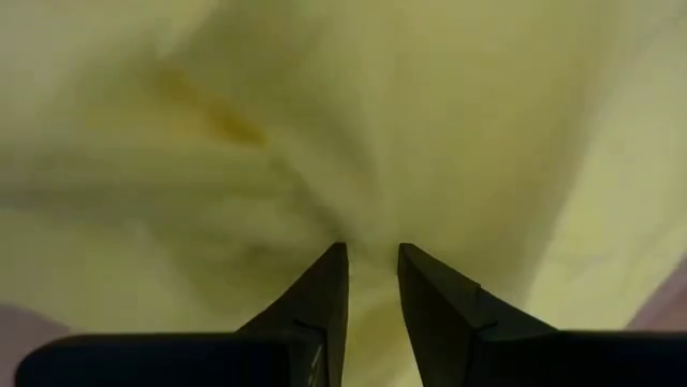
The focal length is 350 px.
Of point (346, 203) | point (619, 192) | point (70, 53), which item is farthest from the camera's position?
point (619, 192)

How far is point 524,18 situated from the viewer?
113mm

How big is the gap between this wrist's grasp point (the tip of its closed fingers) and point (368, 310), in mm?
23

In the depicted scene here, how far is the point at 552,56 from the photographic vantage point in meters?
0.120

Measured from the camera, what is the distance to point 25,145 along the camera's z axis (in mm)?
83

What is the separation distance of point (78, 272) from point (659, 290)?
0.264m

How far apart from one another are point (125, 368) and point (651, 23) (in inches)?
7.05

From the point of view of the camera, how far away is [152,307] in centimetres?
10.5

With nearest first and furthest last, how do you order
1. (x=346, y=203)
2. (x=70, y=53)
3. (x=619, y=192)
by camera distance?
1. (x=70, y=53)
2. (x=346, y=203)
3. (x=619, y=192)

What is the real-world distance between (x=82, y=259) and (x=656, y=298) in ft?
0.869

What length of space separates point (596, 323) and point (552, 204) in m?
0.085

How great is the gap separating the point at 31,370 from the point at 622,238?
0.673 ft

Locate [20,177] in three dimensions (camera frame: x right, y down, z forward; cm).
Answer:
(-8.0, -0.5, 8.5)

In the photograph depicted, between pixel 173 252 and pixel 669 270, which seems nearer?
pixel 173 252

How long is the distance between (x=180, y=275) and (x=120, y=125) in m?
0.046

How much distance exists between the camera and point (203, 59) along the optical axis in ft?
0.287

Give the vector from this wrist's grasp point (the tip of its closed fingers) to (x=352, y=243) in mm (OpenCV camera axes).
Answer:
(-8, -4, 2)

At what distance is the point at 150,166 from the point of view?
9.0 cm

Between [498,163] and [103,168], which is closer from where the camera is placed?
[103,168]

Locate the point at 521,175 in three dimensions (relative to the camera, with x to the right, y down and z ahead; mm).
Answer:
(67, -8, 133)

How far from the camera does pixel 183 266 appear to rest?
0.339 feet

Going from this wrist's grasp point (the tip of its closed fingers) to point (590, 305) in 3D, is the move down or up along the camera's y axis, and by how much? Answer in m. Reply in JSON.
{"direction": "down", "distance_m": 0.035}

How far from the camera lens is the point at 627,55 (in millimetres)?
127

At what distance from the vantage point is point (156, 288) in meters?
0.104

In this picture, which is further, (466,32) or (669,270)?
(669,270)

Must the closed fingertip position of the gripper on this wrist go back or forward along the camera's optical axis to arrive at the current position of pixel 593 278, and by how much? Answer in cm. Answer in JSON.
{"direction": "forward", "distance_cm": 5.6}

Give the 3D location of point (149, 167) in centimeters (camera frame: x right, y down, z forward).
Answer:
(-5.1, -0.8, 9.0)
